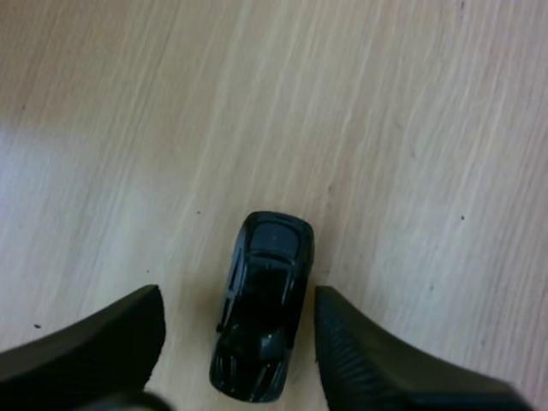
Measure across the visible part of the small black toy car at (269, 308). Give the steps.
Real size: about 2.7 cm
Opposite edges: (225, 298), (300, 316)
Apparent size = sqrt((300 - 225)^2 + (316 - 298)^2) = 77 px
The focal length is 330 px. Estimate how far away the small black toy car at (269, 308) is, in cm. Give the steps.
Depth = focal length * real size / apparent size = 330 * 2.7 / 77 = 11.6 cm
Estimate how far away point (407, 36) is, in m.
0.137
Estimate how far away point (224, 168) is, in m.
0.137
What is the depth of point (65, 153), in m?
0.141
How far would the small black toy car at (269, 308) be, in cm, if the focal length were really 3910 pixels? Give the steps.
Depth = focal length * real size / apparent size = 3910 * 2.7 / 77 = 137.1 cm
